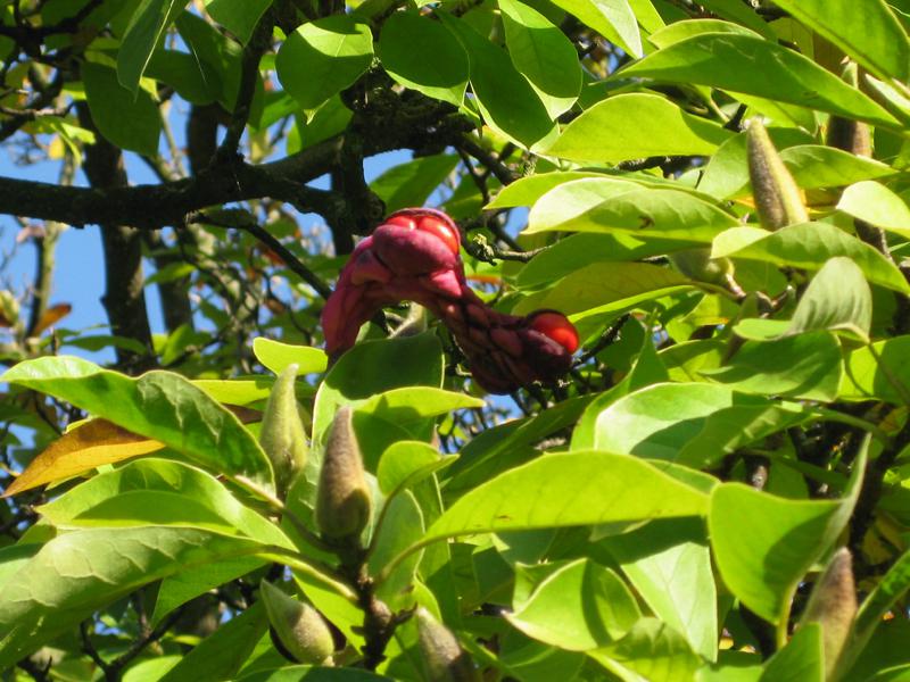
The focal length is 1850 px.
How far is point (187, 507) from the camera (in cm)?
62.0
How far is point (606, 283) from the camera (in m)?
0.779
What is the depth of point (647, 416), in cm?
62.6
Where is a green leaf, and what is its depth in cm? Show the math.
Location: (568, 497)
Edges: (427, 531), (700, 492)
Size in the image = √((700 - 427)² + (531 - 492)²) = 276 px
Actual size ≈ 8.5 cm
Depth = focal length · actual size / size in the image = 1850 · 8.5 / 276 = 57.0 cm
